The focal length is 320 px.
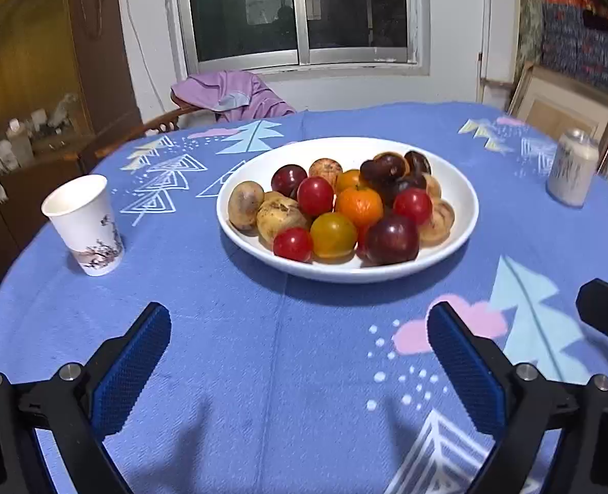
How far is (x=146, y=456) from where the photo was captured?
143 mm

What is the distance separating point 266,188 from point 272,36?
1.269 m

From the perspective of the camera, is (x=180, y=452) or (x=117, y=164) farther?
(x=117, y=164)

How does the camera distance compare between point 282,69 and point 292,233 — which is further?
point 282,69

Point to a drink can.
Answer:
[572, 167]

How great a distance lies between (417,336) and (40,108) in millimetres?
1630

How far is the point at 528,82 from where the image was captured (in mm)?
1083

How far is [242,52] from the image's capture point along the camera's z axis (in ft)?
4.186

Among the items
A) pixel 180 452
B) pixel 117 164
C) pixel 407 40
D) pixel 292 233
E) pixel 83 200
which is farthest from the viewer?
pixel 407 40

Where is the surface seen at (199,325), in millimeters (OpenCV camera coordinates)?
(-79, 61, 225)

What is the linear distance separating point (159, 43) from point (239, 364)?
142.5cm

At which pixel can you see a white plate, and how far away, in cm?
[462, 193], 29.0 cm

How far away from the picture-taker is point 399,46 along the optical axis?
1.262 meters

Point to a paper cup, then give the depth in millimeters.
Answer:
[84,224], 232 millimeters

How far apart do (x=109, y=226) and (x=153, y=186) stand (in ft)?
0.539

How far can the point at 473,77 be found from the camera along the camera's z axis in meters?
1.230

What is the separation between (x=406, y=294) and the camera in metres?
0.236

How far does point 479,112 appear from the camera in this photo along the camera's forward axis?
0.548 m

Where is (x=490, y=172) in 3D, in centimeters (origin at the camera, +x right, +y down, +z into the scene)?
(26.1, -9.8, 37.6)

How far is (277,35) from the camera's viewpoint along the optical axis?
1.229 m
